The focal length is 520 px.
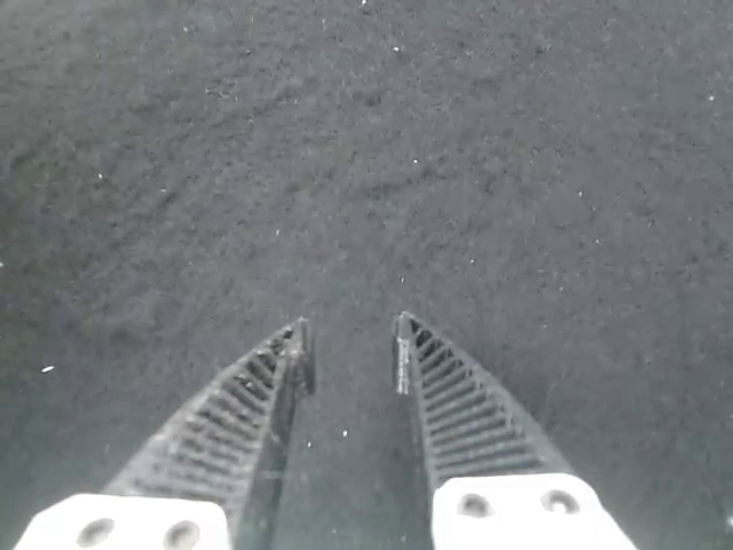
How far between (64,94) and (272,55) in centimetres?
7.2

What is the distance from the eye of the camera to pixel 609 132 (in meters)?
0.192

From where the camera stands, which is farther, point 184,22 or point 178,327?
point 184,22

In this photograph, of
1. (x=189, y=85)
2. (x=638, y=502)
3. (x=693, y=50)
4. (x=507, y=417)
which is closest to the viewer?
(x=507, y=417)

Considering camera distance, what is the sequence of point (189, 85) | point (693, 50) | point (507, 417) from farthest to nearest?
point (693, 50) → point (189, 85) → point (507, 417)

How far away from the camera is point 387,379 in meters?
0.163

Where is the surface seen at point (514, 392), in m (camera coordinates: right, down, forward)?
(0.049, 0.040, 0.164)

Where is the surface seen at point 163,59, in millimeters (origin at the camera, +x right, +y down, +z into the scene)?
(-70, -74, 185)

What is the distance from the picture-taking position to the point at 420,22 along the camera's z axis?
0.648ft

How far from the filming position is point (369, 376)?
6.40 inches

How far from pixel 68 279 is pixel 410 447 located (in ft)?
0.390

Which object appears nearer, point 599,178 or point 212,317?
point 212,317

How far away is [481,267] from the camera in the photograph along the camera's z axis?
17.5 centimetres

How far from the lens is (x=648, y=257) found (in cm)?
18.1

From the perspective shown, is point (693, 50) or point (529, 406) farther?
point (693, 50)

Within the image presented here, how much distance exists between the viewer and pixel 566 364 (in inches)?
6.62

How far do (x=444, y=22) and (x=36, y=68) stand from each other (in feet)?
0.484

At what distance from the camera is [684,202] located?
7.37 inches

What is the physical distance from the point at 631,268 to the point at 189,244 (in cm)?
14.9

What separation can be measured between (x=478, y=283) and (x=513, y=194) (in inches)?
1.40

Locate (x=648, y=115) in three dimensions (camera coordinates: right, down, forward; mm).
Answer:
(108, -57, 196)

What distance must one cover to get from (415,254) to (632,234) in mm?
77

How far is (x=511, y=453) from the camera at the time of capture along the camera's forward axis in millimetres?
90
